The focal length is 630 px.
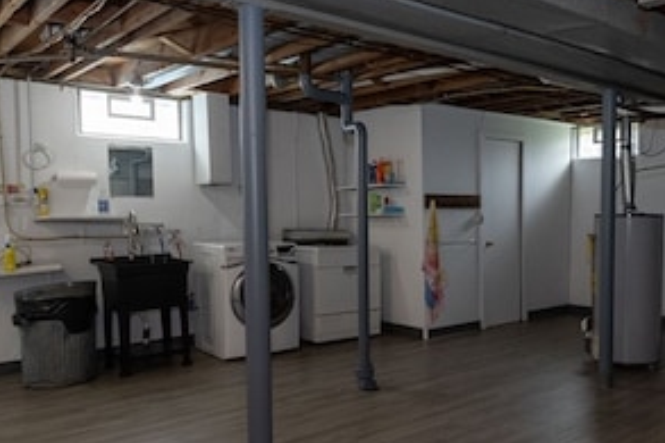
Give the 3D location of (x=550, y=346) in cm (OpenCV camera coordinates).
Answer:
(216, 123, 584)

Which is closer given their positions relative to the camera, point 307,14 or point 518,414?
point 307,14

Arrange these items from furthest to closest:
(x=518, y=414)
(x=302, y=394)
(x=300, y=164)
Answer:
(x=300, y=164) → (x=302, y=394) → (x=518, y=414)

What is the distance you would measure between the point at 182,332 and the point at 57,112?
86.5 inches

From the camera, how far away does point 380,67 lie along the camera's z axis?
513 cm

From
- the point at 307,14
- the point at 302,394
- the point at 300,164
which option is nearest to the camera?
the point at 307,14

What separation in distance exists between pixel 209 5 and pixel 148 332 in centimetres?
347

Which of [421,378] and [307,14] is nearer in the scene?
[307,14]

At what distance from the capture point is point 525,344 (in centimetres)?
599

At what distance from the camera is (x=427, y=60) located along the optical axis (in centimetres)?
487

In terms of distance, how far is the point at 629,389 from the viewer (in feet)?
14.3

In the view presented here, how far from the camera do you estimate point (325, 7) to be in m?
2.75

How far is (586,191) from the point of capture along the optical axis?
7587mm

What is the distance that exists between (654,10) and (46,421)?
4.55 metres

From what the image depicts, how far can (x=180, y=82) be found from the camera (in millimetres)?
5976

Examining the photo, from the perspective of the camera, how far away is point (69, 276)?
6.04 m

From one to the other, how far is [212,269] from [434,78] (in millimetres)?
2628

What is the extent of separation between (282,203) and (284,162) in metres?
0.46

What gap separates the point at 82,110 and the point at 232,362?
2.64 meters

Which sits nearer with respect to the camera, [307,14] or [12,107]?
[307,14]

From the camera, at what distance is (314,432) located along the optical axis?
12.8 ft

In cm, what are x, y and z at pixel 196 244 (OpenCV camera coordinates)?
(-123, 23, 633)

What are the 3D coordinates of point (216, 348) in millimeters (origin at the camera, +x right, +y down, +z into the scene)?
(-988, 1162, 5959)
